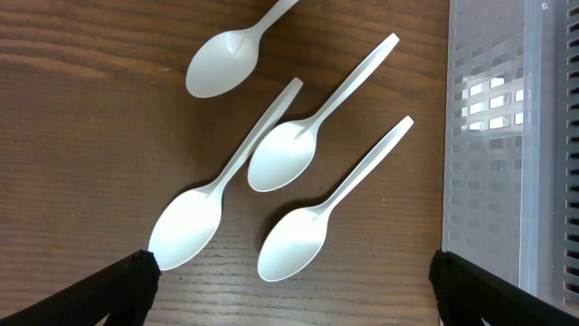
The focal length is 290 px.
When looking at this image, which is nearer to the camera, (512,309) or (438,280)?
(512,309)

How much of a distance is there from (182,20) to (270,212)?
15.6 cm

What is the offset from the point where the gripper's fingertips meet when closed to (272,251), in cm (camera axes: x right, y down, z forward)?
(-1.3, 2.9, 11.4)

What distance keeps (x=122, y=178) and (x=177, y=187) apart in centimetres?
3.8

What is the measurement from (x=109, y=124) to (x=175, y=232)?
90 mm

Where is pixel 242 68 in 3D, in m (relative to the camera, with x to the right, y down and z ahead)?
(-0.035, -0.068, 0.210)

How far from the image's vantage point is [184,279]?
211mm

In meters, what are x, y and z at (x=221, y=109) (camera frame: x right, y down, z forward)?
(-0.052, -0.040, 0.217)

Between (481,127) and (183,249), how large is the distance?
221mm

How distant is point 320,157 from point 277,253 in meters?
0.078

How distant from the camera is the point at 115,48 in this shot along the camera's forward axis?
20.7 cm

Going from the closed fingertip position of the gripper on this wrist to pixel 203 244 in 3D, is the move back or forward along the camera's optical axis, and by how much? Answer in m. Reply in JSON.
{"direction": "forward", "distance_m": 0.108}

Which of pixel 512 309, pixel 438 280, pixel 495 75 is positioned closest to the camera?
pixel 512 309

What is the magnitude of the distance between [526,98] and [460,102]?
63 millimetres

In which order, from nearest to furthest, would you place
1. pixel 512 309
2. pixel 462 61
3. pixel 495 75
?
pixel 512 309 < pixel 495 75 < pixel 462 61

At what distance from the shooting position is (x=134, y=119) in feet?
0.684

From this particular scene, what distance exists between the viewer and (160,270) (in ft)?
0.648

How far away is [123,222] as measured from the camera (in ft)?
0.676

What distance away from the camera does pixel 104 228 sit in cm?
20.4

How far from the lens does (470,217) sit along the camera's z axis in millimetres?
205

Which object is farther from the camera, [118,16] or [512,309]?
[118,16]

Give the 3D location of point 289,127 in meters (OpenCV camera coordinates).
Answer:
(-0.002, -0.027, 0.215)

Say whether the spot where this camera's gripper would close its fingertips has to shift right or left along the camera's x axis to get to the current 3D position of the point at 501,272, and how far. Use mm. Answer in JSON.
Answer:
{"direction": "right", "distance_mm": 126}

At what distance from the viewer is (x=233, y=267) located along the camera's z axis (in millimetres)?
216

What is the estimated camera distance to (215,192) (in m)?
0.207

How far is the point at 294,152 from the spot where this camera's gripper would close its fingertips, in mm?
126

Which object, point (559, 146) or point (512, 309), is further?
point (559, 146)
